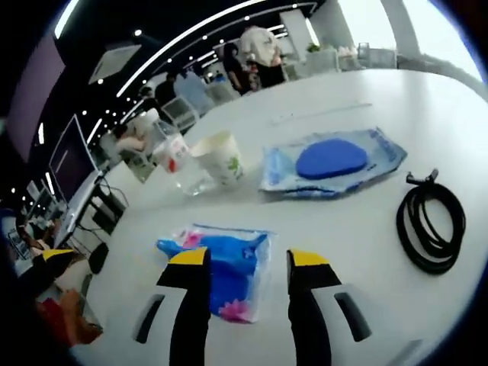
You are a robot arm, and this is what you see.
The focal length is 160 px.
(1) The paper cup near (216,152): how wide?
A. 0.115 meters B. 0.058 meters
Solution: B
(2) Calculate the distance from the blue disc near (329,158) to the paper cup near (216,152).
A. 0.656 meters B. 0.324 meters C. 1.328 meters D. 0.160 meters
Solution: D
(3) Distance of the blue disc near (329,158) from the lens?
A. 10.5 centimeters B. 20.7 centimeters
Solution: B
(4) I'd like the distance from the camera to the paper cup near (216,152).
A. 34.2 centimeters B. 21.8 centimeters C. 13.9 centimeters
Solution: B
